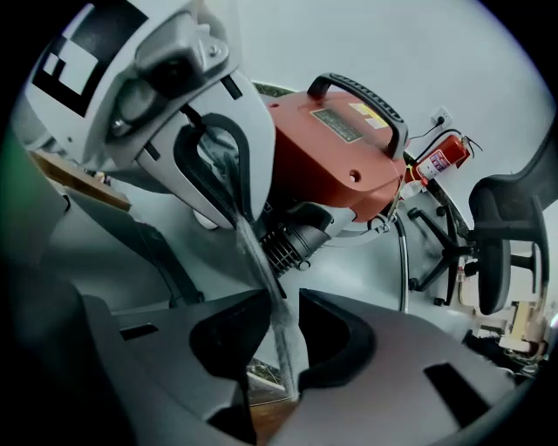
Compute the depth of the spot at pixel x=212, y=268 in camera coordinates. No need to be exact. -> roughly 51 cm
Compute the depth of the spot at pixel x=216, y=248 in camera coordinates. No need to be exact. -> roughly 53 cm
Compute the depth of the spot at pixel x=383, y=225 in camera coordinates. No need to be exact. -> roughly 20 cm
Compute the depth of the spot at pixel x=215, y=120 in camera coordinates. No need to be exact. -> roughly 6 cm
Compute the depth of the spot at pixel x=368, y=234 in camera coordinates. No need to be exact. -> roughly 20 cm
Compute the depth of the spot at pixel x=389, y=181 in camera coordinates. No need to be exact. -> roughly 11 cm
